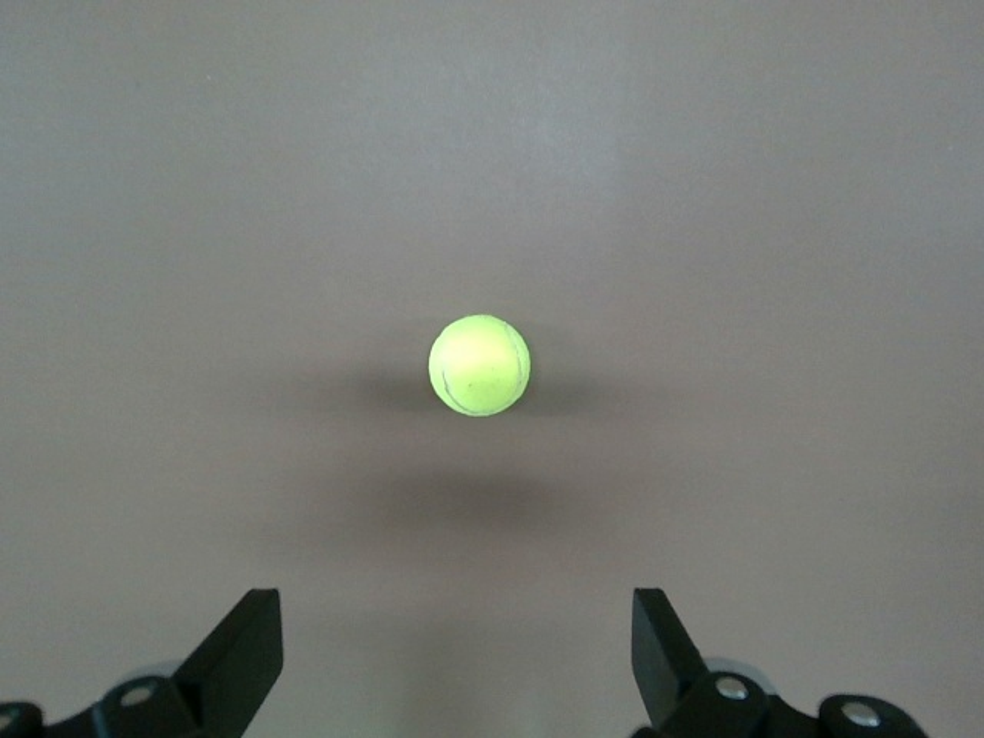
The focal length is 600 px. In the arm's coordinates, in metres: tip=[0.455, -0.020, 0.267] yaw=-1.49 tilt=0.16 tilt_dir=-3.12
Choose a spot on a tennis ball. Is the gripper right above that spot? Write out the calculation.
Tennis ball: at (480, 357)
Going straight down, the gripper lands at: (483, 389)
Offset right in the picture ~ -0.001 m
Offset up in the picture ~ 0.020 m
Picture right, in the arm's axes = (cos(yaw), sin(yaw)) = (cos(-1.49), sin(-1.49)) = (0.081, -0.997)
Picture up, in the arm's axes = (-sin(yaw), cos(yaw)) = (0.997, 0.081)
Move = offset right * picture right + offset up * picture up = -0.001 * (0.081, -0.997) + 0.020 * (0.997, 0.081) = (0.020, 0.003) m
Target = tip + move = (0.455, -0.020) + (0.020, 0.003) = (0.475, -0.017) m
Distance to move = sqrt(0.020**2 + 0.003**2) = 0.02022 m
Lined up (within 0.02 m)? 0.02022 >= 0.02, so no
